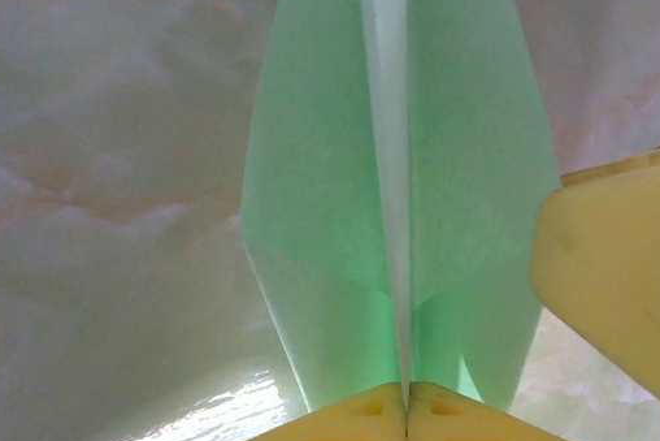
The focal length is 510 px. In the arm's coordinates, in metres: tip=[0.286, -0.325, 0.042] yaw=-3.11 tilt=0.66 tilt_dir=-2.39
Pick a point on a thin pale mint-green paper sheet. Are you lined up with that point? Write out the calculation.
Thin pale mint-green paper sheet: at (457, 308)
Spot straight below the gripper: (388, 364)
Gap right in the picture ≈ 0.016 m
Gap up in the picture ≈ 0.009 m
Picture right, in the arm's axes = (cos(yaw), sin(yaw)) = (cos(-3.11), sin(-3.11)) = (-1.000, -0.032)
Picture up, in the arm's axes = (-sin(yaw), cos(yaw)) = (0.032, -1.000)
Move = gap right · picture right + gap up · picture up = 0.016 · (-1.000, -0.032) + 0.009 · (0.032, -1.000) = (-0.016, -0.010) m
Goal = tip + move = (0.286, -0.325) + (-0.016, -0.010) = (0.270, -0.335) m
Length of the move = √((-0.016)² + (-0.010)²) = 0.019 m
Lined up (within 0.02 m)? 0.019 < 0.02, so yes
